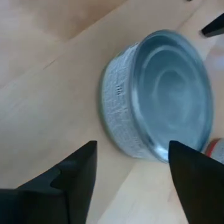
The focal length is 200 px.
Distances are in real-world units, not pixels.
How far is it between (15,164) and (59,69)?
5.2cm

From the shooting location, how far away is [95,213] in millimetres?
113

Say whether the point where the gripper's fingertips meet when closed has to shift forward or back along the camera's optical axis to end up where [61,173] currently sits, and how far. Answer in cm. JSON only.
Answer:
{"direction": "back", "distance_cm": 4.2}

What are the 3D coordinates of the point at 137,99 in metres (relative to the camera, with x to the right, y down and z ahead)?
(0.013, -0.007, 0.106)

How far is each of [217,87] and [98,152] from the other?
0.173m

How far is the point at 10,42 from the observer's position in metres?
0.093

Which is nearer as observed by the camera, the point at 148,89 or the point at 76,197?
the point at 76,197

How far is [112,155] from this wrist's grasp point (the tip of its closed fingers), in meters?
0.019

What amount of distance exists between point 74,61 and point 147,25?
7.6cm

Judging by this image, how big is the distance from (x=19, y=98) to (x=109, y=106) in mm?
49

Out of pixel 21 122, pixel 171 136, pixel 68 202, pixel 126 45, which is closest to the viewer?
pixel 68 202

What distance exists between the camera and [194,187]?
0.242 feet

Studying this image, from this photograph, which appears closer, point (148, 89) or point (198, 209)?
point (198, 209)

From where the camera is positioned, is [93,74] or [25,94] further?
[93,74]

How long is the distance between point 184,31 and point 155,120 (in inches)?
4.86

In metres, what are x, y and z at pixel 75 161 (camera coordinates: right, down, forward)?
(-0.014, 0.019, 0.078)

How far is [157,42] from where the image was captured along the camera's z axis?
0.118m

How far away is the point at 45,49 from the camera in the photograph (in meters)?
0.104

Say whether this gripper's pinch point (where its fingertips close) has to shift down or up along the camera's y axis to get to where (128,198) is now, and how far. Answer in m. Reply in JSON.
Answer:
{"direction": "down", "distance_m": 0.036}

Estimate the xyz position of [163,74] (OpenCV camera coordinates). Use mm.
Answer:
(30, -22, 119)

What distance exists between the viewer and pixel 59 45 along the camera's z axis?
0.358ft

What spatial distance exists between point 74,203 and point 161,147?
0.061 metres

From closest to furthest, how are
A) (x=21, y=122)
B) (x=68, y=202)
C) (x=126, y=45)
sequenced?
(x=68, y=202)
(x=21, y=122)
(x=126, y=45)

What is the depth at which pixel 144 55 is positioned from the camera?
0.112 metres

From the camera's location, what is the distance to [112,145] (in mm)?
125

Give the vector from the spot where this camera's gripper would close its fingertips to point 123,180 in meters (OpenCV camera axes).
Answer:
(-0.002, 0.024, 0.018)

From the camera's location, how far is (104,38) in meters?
0.130
